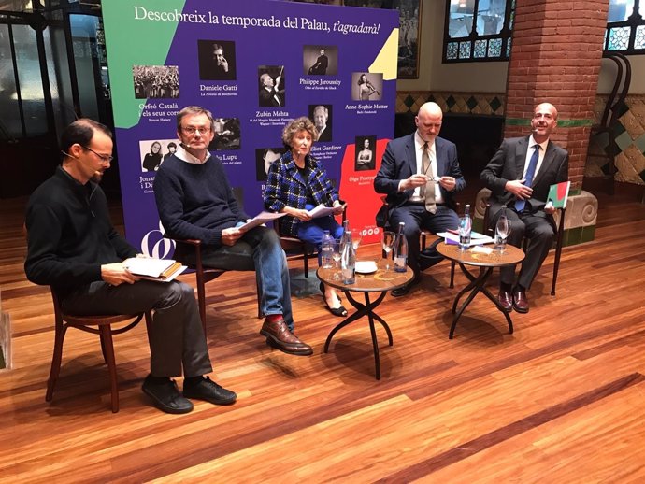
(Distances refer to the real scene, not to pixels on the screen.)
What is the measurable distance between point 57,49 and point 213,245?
5651mm

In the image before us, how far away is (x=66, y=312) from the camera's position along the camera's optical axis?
2396mm

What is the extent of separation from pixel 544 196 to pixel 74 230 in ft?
10.4

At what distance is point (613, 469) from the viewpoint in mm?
2158

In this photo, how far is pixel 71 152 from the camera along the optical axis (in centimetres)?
231

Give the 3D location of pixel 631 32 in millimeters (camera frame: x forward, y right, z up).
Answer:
(7246, 4204, 2856)

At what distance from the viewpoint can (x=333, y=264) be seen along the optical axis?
116 inches

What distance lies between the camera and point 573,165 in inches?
202

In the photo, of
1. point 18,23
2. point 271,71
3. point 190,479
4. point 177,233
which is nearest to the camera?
point 190,479

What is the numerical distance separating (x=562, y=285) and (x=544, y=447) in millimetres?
2154

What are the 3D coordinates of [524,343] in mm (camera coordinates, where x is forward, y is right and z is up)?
(3230, 1228, -615)

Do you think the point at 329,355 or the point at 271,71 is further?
the point at 271,71

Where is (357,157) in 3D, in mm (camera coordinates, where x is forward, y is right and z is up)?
(4805, 316, 763)

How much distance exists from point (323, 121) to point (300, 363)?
90.6 inches

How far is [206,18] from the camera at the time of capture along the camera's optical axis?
3.84m

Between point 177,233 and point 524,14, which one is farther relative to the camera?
point 524,14

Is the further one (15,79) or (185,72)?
(15,79)

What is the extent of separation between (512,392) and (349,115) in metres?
2.81

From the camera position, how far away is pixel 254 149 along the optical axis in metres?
4.29

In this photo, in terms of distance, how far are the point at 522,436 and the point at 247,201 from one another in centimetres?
281

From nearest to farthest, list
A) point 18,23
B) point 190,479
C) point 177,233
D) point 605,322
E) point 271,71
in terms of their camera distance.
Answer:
1. point 190,479
2. point 177,233
3. point 605,322
4. point 271,71
5. point 18,23

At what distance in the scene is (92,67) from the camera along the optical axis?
6789 millimetres

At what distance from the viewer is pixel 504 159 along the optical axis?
13.1 ft
